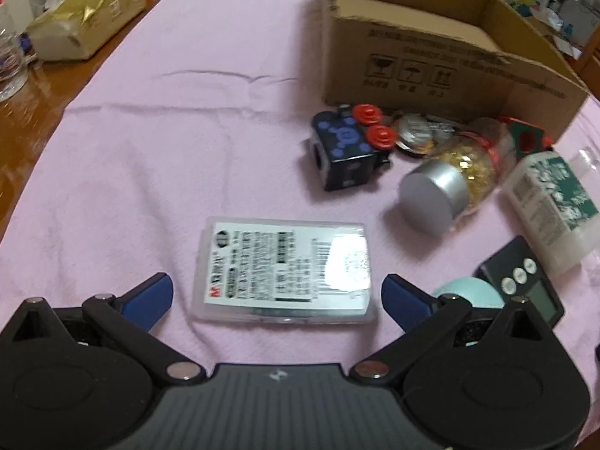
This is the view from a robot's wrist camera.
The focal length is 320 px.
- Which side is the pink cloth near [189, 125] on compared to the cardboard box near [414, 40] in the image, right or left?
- Left
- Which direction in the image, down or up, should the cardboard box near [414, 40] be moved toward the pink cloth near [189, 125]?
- Down
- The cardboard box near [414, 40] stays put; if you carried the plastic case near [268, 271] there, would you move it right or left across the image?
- Right
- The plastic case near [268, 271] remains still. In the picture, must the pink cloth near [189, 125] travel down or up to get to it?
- Down
